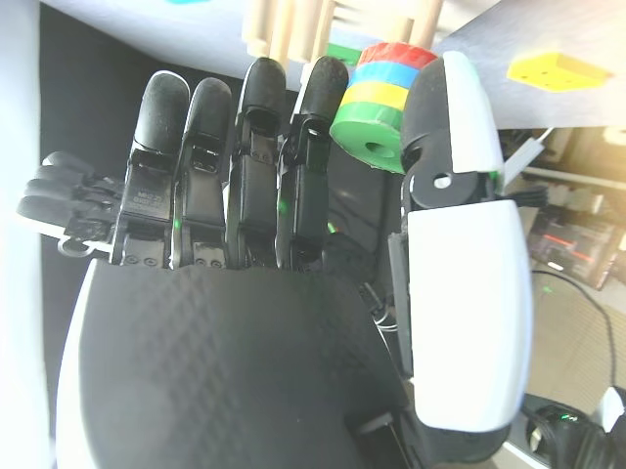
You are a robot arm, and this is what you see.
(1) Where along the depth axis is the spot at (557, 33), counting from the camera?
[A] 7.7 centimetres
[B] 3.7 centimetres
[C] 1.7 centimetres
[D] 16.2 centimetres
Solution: [D]
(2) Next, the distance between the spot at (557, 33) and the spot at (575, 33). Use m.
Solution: 0.008 metres
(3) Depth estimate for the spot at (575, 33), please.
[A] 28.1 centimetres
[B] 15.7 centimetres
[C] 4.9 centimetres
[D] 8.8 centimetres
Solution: [B]
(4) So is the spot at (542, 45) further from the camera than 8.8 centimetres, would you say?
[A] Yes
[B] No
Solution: [A]
